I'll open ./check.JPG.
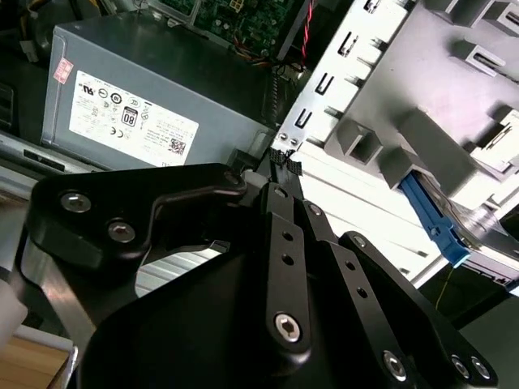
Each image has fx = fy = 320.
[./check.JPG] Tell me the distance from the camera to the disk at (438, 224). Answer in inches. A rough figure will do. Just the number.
11
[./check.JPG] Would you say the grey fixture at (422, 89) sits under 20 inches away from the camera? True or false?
True.
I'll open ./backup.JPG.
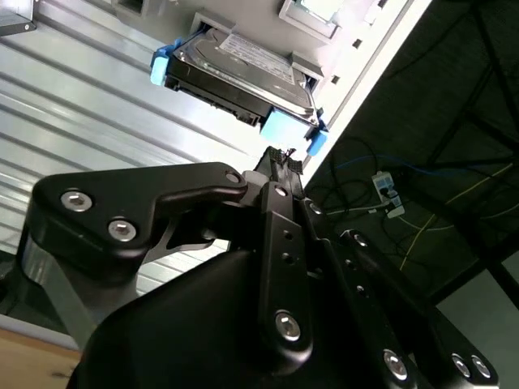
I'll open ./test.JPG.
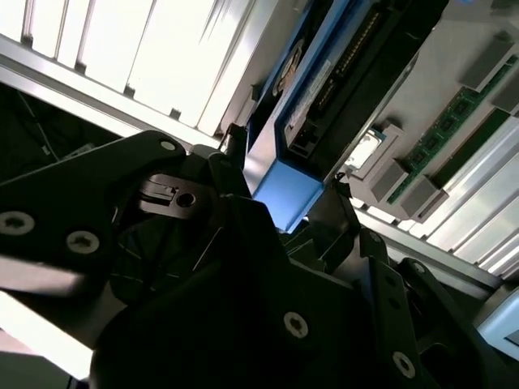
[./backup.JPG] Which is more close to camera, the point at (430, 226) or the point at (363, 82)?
point at (363, 82)
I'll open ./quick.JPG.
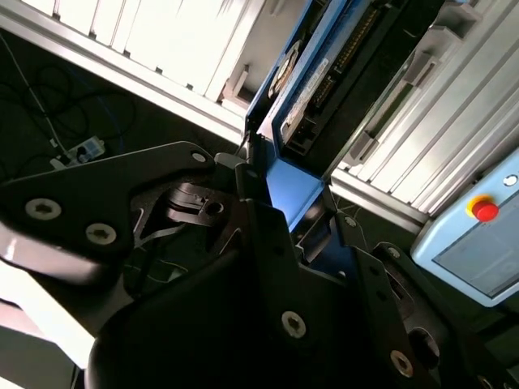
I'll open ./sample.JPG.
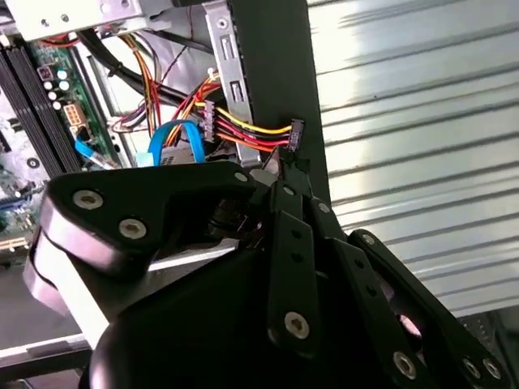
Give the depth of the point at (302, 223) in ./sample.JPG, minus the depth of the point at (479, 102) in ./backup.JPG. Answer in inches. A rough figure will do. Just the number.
-39
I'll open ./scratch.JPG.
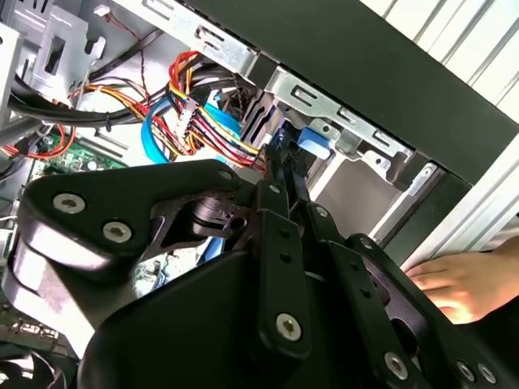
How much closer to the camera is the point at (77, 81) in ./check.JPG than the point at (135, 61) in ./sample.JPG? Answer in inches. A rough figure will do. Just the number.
5
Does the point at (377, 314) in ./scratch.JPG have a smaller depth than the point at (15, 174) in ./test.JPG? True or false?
True.
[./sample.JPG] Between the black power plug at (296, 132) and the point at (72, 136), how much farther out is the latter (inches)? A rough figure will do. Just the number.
6
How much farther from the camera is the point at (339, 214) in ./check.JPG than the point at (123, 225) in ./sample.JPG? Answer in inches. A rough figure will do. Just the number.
14
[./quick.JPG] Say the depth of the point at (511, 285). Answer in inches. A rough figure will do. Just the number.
21
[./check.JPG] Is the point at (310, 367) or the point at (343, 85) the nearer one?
point at (310, 367)
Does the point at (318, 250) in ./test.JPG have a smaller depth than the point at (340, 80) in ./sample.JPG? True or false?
True.
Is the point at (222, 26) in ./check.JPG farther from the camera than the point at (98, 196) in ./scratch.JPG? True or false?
True.
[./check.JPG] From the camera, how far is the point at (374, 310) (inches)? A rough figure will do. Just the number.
3
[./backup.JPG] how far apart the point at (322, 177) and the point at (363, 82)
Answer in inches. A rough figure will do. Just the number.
40
